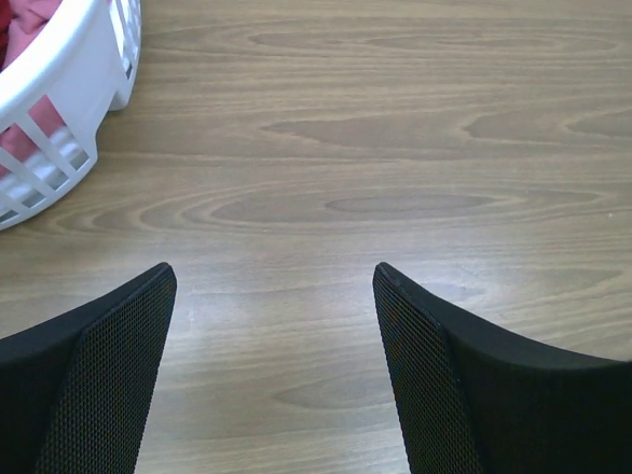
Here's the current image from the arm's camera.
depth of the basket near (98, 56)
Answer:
Seen from the camera, the basket near (98, 56) lies at a depth of 264 millimetres.
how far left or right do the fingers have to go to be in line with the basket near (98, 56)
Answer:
The TCP must translate sideways to align with the basket near (98, 56), by 114 millimetres to the left.
